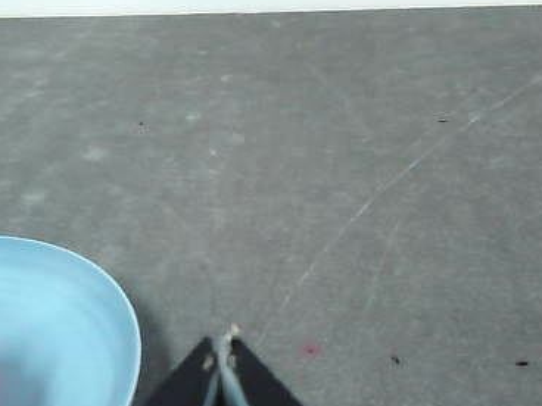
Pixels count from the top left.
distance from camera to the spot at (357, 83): 55.7 centimetres
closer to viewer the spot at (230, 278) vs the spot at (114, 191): The spot at (230, 278)
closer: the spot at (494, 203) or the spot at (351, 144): The spot at (494, 203)
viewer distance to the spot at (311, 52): 62.4 centimetres
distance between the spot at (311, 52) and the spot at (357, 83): 8.6 centimetres
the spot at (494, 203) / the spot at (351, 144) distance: 10.8 centimetres
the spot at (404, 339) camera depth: 30.3 centimetres
